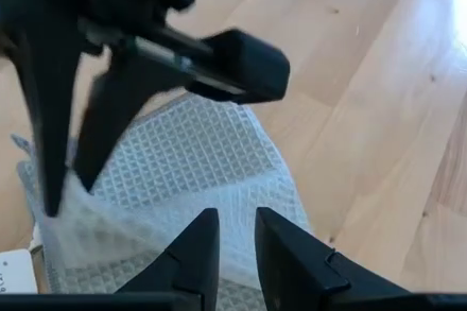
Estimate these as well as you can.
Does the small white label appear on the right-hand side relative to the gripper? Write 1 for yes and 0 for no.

0

